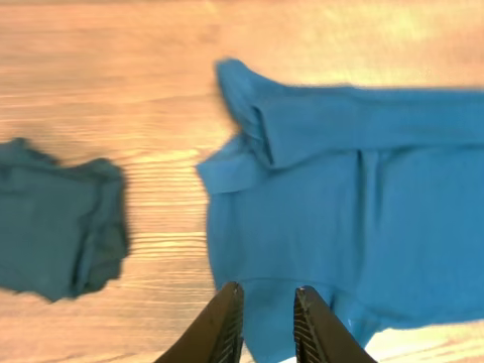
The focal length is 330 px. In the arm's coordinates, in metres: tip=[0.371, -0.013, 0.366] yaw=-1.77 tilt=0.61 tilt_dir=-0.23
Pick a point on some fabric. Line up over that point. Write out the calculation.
Fabric: at (38, 236)
Where the gripper would land: (262, 247)
Gap right in the image ≈ -0.278 m
Gap up in the image ≈ 0.011 m
Image right, in the arm's axes = (cos(yaw), sin(yaw)) = (cos(-1.77), sin(-1.77)) = (-0.198, -0.980)
Image up, in the arm's axes = (-sin(yaw), cos(yaw)) = (0.980, -0.198)
Move = gap right * image right + gap up * image up = -0.278 * (-0.198, -0.980) + 0.011 * (0.980, -0.198) = (0.066, 0.270) m
New position = tip + move = (0.371, -0.013) + (0.066, 0.270) = (0.437, 0.257) m
Length of the move = sqrt(0.066^2 + 0.270^2) = 0.278 m
Lined up before the move (within 0.02 m)? 0.278 >= 0.02, so no
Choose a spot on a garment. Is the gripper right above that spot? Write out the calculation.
Garment: at (401, 197)
Where the gripper would land: (262, 247)
Gap right in the image ≈ 0.205 m
Gap up in the image ≈ 0.075 m
Image right, in the arm's axes = (cos(yaw), sin(yaw)) = (cos(-1.77), sin(-1.77)) = (-0.198, -0.980)
Image up, in the arm's axes = (-sin(yaw), cos(yaw)) = (0.980, -0.198)
Move = gap right * image right + gap up * image up = 0.205 * (-0.198, -0.980) + 0.075 * (0.980, -0.198) = (0.033, -0.216) m
New position = tip + move = (0.371, -0.013) + (0.033, -0.216) = (0.404, -0.229) m
Length of the move = sqrt(0.033^2 + (-0.216)^2) = 0.219 m
Lined up (within 0.02 m)? 0.219 >= 0.02, so no
